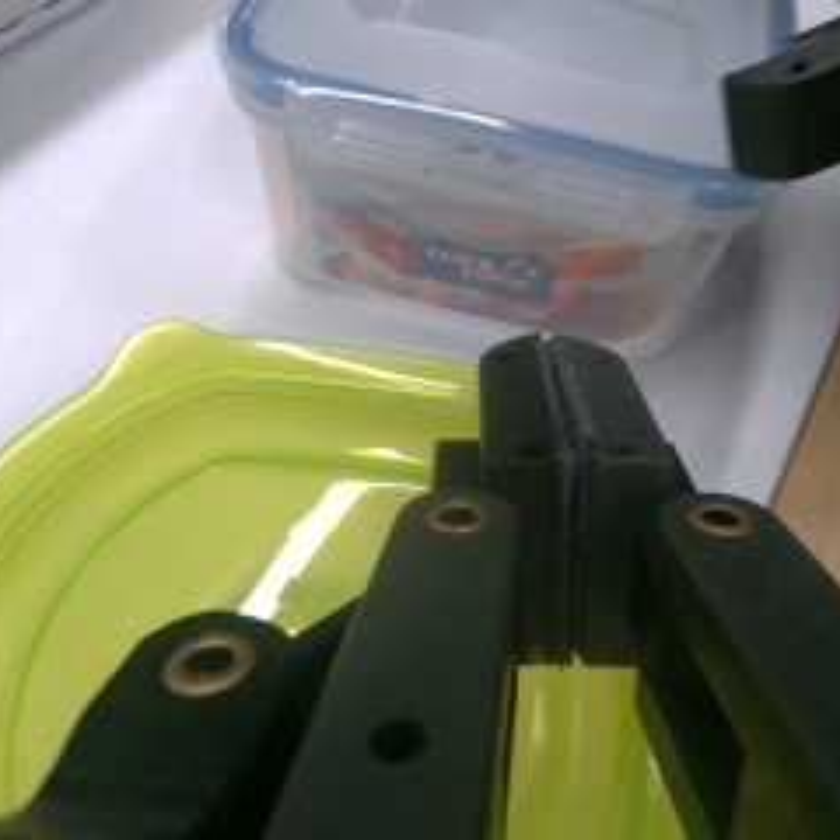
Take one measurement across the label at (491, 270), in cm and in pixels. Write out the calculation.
True size ≈ 3.4 cm
Opposite edges: (415, 257), (552, 282)
Size in the image = sqrt((552 - 415)^2 + (282 - 257)^2) = 139 px
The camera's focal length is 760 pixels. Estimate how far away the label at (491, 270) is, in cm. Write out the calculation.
Depth = focal length * true size / size in the image = 760 * 3.4 / 139 = 18.6 cm
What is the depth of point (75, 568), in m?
0.161
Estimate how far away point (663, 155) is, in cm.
15.1
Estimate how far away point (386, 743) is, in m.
0.053
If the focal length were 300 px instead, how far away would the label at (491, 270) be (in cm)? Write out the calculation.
Depth = focal length * true size / size in the image = 300 * 3.4 / 139 = 7.3 cm
